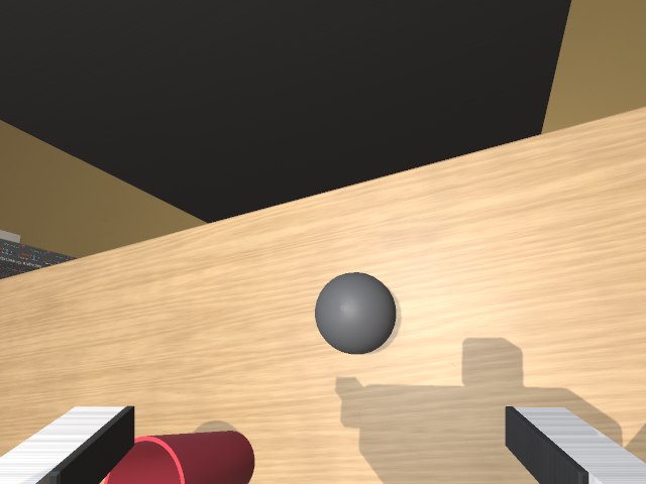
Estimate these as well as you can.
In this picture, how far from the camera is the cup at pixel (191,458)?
28.3 centimetres.

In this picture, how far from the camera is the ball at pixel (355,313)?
29.5 centimetres.

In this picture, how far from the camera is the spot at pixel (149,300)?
45.7 centimetres.

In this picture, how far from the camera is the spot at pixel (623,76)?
99.8 centimetres.

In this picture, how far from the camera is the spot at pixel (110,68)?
56.5 centimetres.

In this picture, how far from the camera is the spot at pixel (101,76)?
57.7 centimetres.

